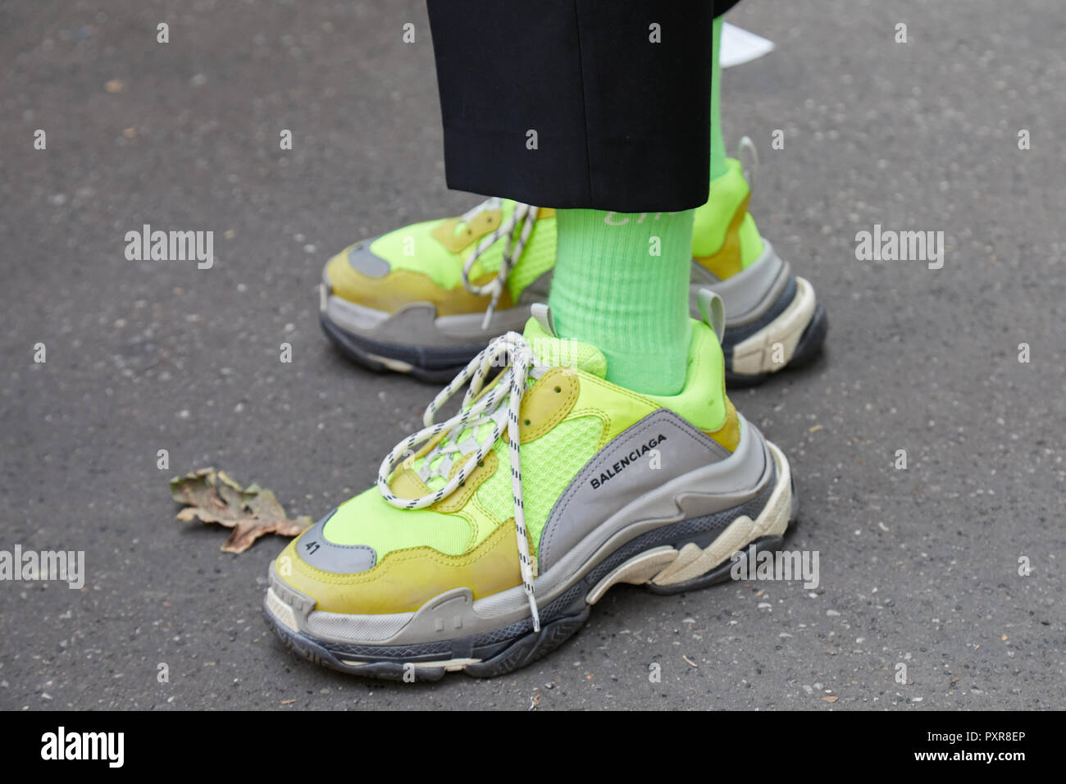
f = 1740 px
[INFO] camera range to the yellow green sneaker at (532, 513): 91.7 cm
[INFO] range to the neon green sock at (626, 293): 92.1 cm
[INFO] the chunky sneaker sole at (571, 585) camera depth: 92.9 cm
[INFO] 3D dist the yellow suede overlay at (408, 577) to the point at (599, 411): 13.2 cm
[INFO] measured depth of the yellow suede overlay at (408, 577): 90.1 cm
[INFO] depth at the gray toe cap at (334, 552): 91.2 cm
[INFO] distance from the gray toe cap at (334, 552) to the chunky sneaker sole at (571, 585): 12.7 cm
